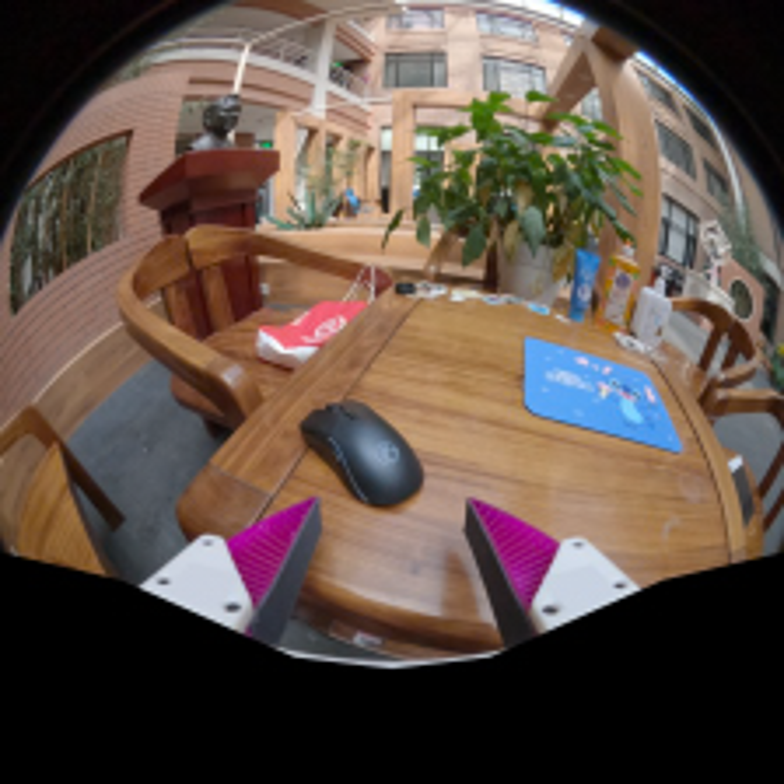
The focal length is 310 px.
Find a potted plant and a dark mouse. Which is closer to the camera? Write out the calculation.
Potted plant: at (537, 197), depth ≈ 84.5 cm
Dark mouse: at (372, 460), depth ≈ 23.2 cm
Compare the depths: 23.2 < 84.5
Answer: dark mouse
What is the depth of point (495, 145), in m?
0.734
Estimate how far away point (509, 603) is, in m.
0.076
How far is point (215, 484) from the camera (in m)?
0.226
